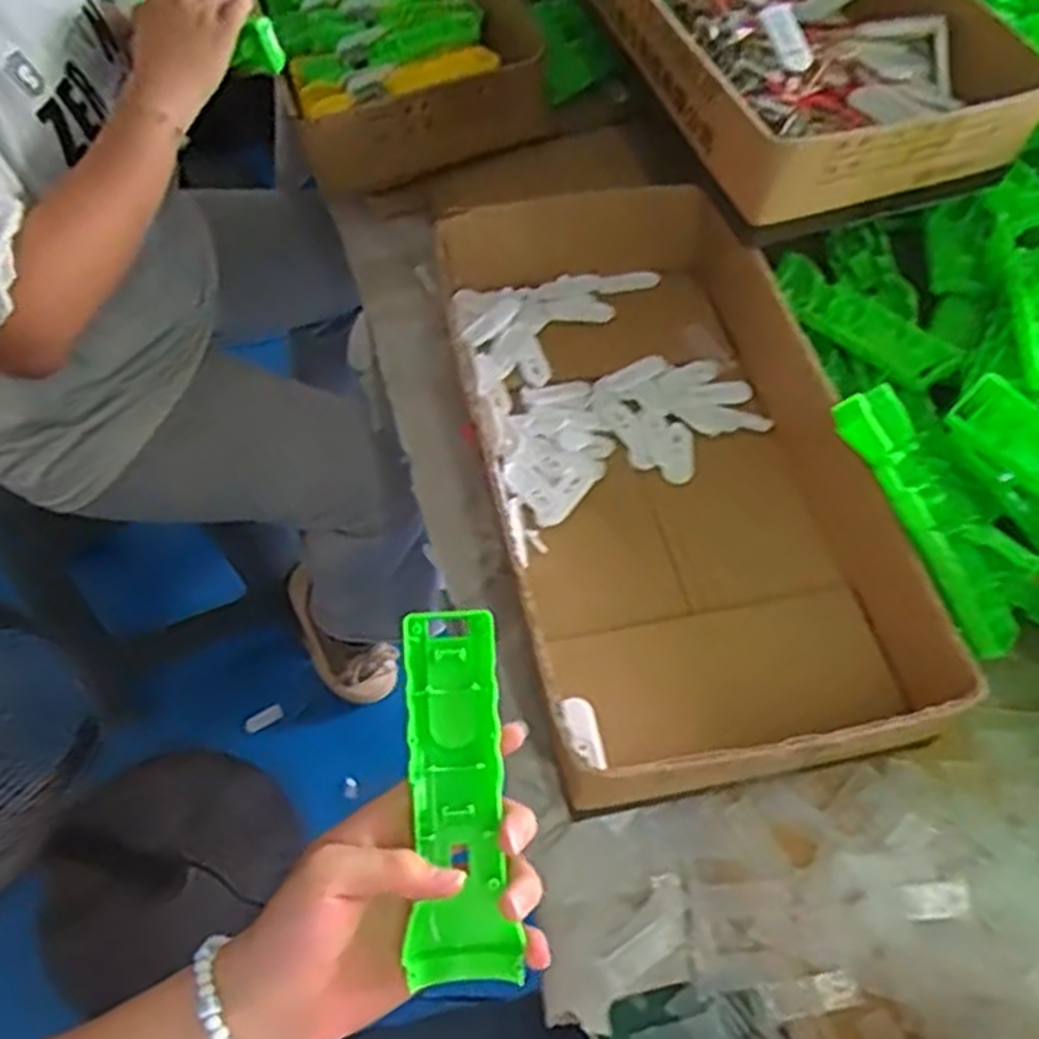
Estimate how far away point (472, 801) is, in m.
0.38
